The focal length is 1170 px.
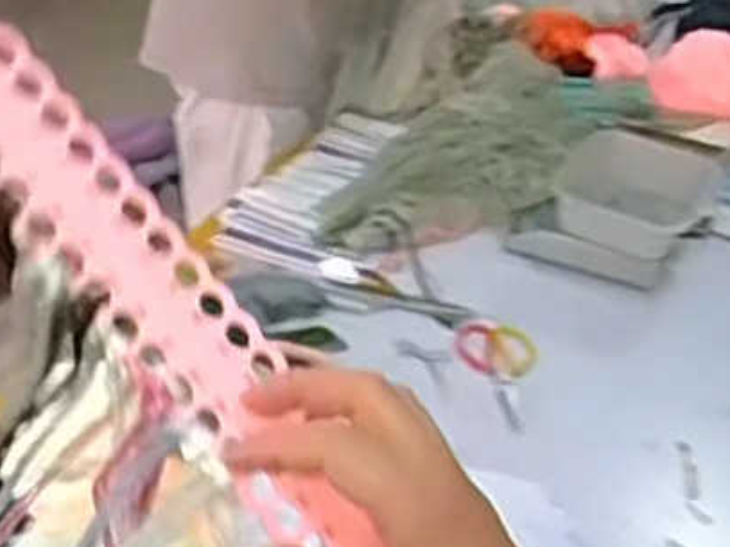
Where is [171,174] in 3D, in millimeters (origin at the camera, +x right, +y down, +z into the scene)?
(-380, -193, 2289)

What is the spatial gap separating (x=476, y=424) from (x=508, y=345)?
0.155 m

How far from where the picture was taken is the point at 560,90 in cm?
226.6

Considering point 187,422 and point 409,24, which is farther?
point 409,24

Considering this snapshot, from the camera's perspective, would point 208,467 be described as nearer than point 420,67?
Yes

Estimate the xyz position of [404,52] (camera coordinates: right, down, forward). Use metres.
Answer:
(0.074, -0.413, 2.205)

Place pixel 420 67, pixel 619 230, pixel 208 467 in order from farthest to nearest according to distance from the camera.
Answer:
1. pixel 420 67
2. pixel 619 230
3. pixel 208 467

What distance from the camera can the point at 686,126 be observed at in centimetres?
232.6

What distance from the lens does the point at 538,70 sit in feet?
7.459

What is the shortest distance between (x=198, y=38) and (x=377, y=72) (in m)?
0.447

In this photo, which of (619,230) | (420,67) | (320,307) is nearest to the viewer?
(320,307)

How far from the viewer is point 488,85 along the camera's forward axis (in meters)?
2.309

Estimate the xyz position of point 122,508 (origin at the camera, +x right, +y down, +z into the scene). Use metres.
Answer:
(-0.099, 0.096, 0.479)

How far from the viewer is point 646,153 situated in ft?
6.443

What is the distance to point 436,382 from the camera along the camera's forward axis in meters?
1.581

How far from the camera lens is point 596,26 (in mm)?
2395

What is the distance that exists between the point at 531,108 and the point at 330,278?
2.496 feet

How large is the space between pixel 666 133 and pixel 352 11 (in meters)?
0.647

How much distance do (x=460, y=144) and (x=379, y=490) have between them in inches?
64.81

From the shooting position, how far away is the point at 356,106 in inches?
87.57

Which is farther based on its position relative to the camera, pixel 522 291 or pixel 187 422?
pixel 522 291

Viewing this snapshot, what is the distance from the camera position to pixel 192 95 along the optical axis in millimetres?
1931

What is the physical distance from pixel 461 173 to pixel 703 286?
43.1 cm
